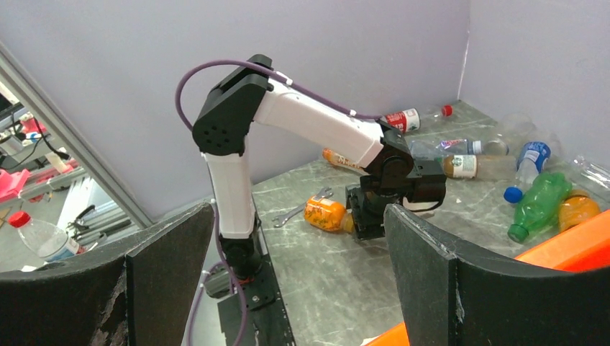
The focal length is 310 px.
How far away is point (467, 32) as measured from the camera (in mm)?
873

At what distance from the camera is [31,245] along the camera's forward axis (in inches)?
25.65

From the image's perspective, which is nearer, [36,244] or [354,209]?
[354,209]

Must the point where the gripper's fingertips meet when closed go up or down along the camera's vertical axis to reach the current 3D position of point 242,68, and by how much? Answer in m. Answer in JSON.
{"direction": "up", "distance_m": 0.154}

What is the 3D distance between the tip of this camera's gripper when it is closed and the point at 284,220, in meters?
0.626

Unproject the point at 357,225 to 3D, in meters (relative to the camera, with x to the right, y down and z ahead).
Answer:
(0.089, 0.101, 0.589)

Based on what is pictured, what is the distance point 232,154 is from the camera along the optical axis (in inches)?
17.40

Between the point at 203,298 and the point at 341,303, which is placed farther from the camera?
the point at 203,298

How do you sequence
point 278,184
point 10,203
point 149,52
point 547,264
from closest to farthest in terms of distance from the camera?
1. point 547,264
2. point 149,52
3. point 278,184
4. point 10,203

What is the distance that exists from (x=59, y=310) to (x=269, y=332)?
1.887 feet

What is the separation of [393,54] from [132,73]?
0.631 m

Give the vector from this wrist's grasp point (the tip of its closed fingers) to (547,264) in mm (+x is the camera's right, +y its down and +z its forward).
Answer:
(145, 36, 32)

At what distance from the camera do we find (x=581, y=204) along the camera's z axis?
0.564 metres

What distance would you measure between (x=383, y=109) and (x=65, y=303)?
0.924 meters

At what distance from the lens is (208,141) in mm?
415

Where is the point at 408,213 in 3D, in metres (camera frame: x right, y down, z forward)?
(0.040, 0.017, 0.127)

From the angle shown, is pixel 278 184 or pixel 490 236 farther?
pixel 278 184

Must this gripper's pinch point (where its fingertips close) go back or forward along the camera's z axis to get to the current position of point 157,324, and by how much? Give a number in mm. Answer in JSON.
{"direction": "back", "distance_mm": 53}

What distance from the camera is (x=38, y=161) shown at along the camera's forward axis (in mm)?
1224

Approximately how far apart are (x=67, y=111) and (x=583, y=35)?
104.9 cm

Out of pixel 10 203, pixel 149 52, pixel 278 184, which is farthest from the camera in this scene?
pixel 10 203

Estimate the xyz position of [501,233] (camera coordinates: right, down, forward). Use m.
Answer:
(0.378, 0.122, 0.613)

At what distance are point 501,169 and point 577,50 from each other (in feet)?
0.891

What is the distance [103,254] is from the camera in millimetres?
85

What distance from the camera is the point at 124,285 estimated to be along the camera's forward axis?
7.9cm

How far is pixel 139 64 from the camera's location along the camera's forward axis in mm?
643
